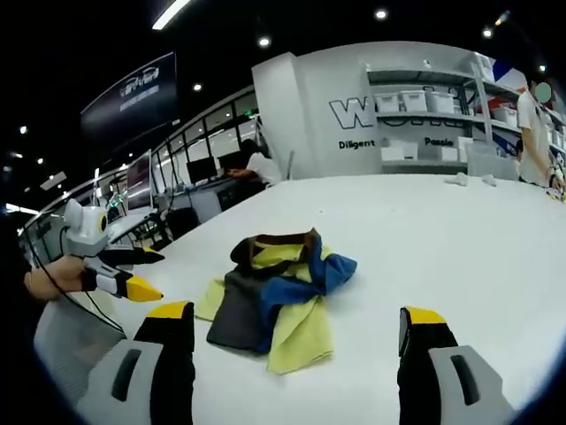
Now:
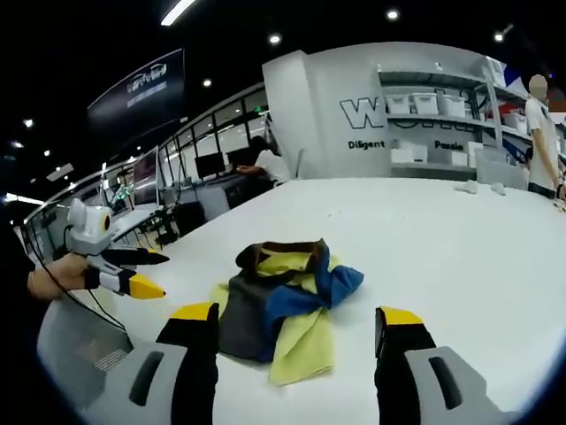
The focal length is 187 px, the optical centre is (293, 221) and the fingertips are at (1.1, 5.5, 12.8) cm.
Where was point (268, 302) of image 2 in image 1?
[263, 293]
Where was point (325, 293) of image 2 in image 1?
[319, 281]
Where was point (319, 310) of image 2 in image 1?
[315, 298]
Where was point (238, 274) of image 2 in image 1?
[233, 269]
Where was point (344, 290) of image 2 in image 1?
[338, 276]
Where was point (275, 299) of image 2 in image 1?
[271, 290]
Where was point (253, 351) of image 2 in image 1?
[250, 341]
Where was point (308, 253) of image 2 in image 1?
[300, 245]
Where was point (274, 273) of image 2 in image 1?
[268, 265]
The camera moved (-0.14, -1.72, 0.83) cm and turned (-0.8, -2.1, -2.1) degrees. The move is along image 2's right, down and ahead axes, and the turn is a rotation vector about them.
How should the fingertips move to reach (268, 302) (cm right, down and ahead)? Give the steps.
Same point in image 1: (263, 293)
Lens distortion: too large to triangulate
Depth by eye ≈ 22.3 cm
Right of the camera ≈ -3.2 cm
Down from the camera ≈ 10.3 cm
Offset = (right, down, depth) − fingertips = (-3.2, 10.3, 22.3) − (1.1, 5.5, 12.8) = (-4.3, 4.8, 9.5) cm
Between the fingers? no
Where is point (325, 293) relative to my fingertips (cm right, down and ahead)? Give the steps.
Same point in image 1: (319, 281)
Lens distortion: too large to triangulate
Depth by eye ≈ 23.7 cm
Right of the camera ≈ 4.2 cm
Down from the camera ≈ 9.6 cm
Offset = (right, down, depth) − fingertips = (4.2, 9.6, 23.7) − (1.1, 5.5, 12.8) = (3.1, 4.1, 10.9) cm
Between the fingers? no
